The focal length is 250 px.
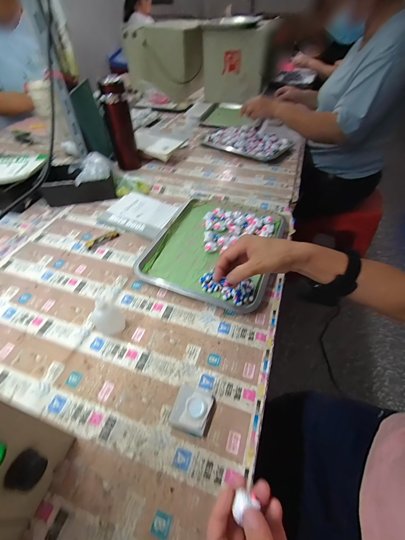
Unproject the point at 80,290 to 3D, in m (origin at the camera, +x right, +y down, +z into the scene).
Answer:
(-0.240, 0.040, 0.489)

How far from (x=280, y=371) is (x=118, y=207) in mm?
895

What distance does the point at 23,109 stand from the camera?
102.5 centimetres

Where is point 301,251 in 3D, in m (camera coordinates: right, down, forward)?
(0.146, -0.027, 0.367)

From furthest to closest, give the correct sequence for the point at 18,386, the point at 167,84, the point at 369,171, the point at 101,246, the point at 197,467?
the point at 167,84 → the point at 369,171 → the point at 101,246 → the point at 18,386 → the point at 197,467

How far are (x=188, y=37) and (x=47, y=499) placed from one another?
4.817ft

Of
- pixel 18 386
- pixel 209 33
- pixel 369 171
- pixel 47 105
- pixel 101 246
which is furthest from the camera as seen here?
pixel 209 33

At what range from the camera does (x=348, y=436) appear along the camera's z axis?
42.4 centimetres

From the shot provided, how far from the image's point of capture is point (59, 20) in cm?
51.8

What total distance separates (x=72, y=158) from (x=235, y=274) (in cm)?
73.9

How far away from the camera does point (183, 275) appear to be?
0.508 metres

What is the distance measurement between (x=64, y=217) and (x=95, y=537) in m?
0.618

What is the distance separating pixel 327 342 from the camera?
1.128 metres

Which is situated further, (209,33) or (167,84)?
(167,84)

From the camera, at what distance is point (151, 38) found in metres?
1.055

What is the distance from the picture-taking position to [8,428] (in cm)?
21.5

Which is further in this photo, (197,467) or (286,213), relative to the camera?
(286,213)

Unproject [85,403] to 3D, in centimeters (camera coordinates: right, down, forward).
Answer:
(-16.5, 18.7, 35.0)

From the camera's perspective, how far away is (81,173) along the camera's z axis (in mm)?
662

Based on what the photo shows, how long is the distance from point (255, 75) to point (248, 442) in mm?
1153

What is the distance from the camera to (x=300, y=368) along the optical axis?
1.030 metres

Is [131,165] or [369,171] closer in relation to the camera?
[131,165]

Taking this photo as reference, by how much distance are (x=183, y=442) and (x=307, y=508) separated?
225 mm
